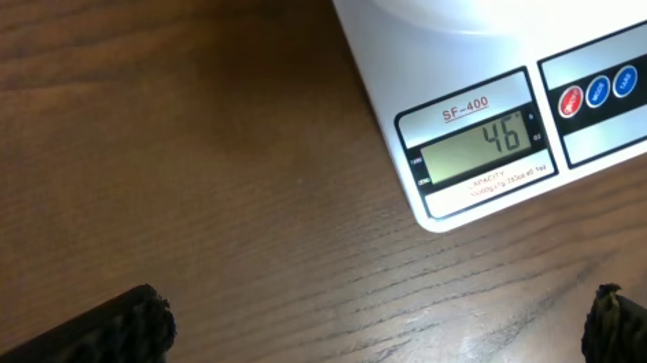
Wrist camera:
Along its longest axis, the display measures 2 in.
